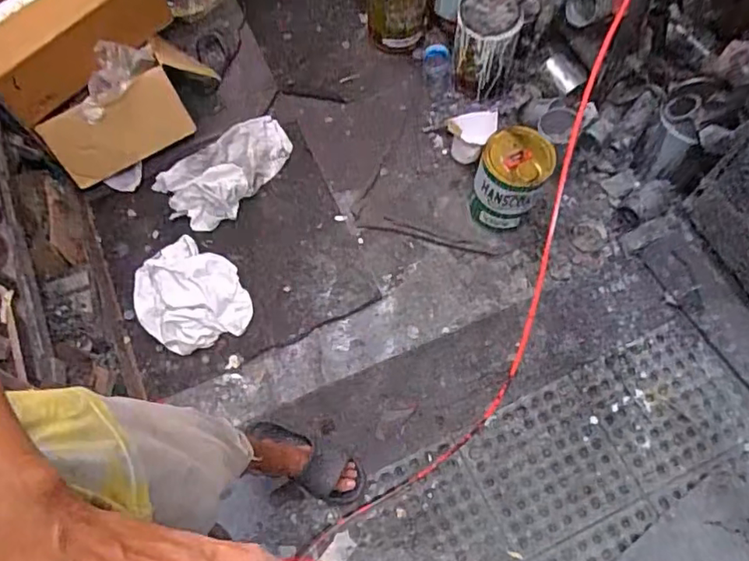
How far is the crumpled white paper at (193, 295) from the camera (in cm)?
138.2
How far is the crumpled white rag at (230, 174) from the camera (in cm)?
149.9
